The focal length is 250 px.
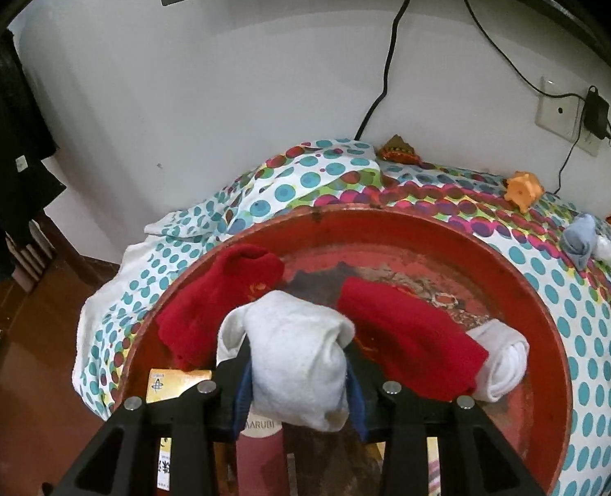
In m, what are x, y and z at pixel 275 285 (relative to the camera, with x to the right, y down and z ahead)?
(-0.023, 0.029, 0.192)

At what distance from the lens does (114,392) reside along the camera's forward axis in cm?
25.1

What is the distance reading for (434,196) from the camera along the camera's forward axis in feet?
0.936

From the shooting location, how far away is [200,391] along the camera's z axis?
6.6 cm

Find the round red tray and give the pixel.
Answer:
(542, 330)

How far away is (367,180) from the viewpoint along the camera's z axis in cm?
28.9

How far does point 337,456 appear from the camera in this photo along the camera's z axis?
0.381ft

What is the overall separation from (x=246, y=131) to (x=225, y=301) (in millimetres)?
355

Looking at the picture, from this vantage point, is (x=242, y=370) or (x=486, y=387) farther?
(x=486, y=387)

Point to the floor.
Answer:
(35, 357)

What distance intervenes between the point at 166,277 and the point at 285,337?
396mm

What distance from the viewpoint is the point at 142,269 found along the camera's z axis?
469mm

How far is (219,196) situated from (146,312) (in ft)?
0.881

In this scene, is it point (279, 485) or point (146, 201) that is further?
point (146, 201)

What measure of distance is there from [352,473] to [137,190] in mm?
762

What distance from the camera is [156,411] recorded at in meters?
0.059

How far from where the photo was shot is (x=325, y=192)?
0.278 metres

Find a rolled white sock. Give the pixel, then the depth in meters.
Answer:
(297, 357), 0.086 meters

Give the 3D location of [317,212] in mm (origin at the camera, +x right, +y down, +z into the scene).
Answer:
(10, -31, 221)

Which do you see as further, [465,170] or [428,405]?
[465,170]
